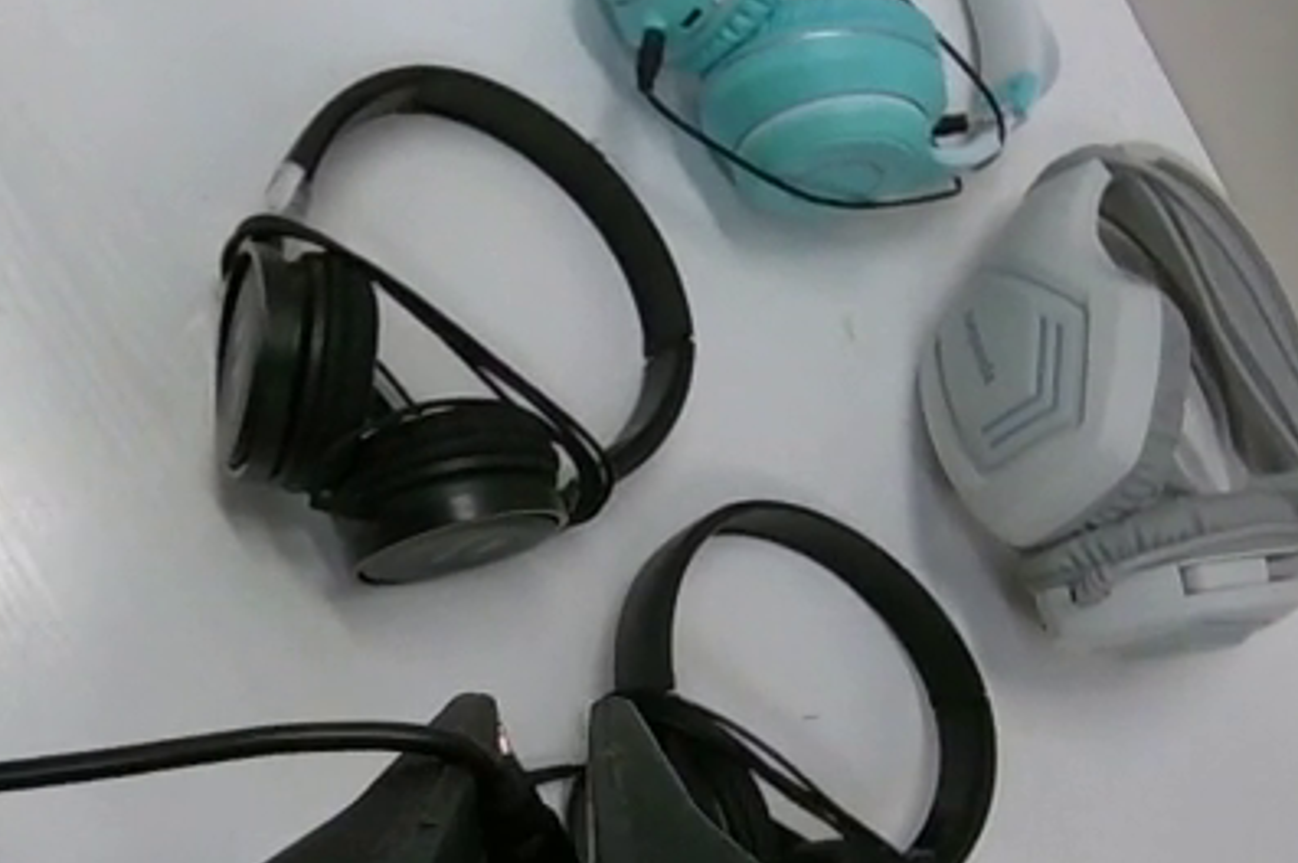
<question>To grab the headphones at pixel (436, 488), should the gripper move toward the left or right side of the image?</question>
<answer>left</answer>
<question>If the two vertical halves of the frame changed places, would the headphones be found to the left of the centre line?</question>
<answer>no</answer>
